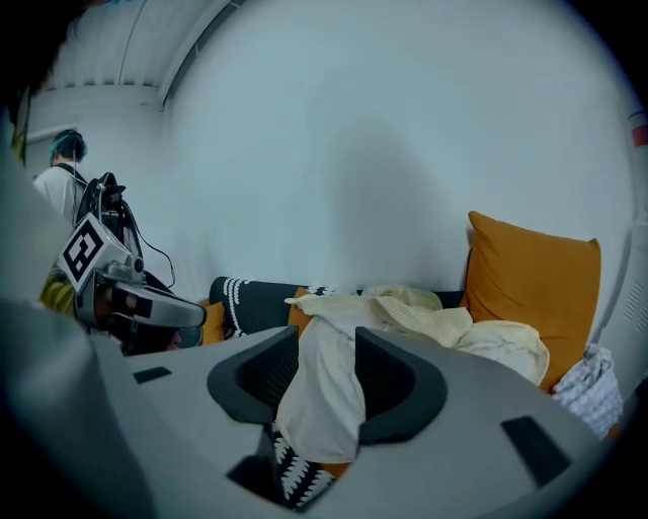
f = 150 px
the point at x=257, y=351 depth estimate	0.059 meters
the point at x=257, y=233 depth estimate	0.589 meters
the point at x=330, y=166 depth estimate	0.388 meters
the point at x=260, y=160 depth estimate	0.492 meters
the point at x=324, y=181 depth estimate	0.409 meters
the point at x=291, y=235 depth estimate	0.514 meters
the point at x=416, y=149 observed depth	0.280 meters
